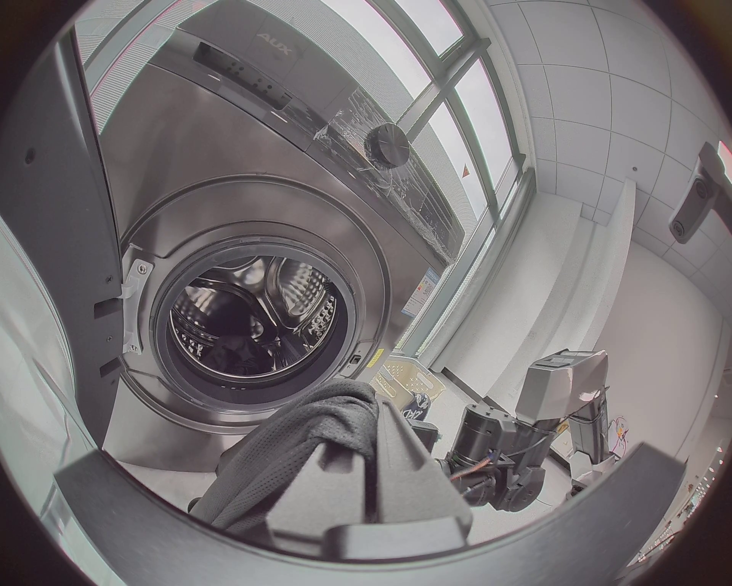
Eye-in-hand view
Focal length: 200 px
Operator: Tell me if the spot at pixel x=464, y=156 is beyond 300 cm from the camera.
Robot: Nope
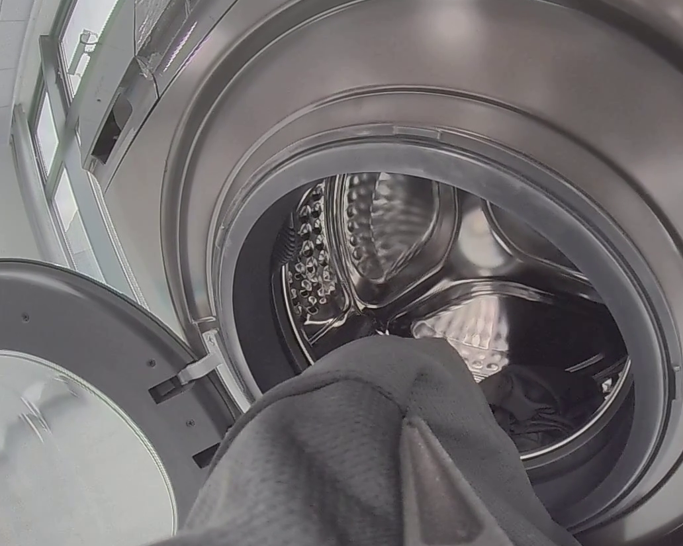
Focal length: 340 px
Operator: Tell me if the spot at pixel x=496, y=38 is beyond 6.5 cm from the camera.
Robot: Yep
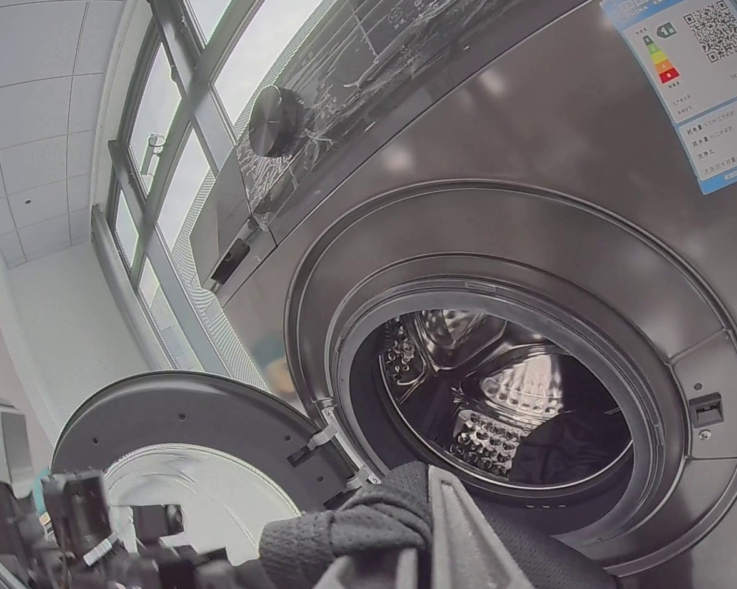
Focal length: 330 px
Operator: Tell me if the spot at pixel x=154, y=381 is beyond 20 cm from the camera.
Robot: Yep
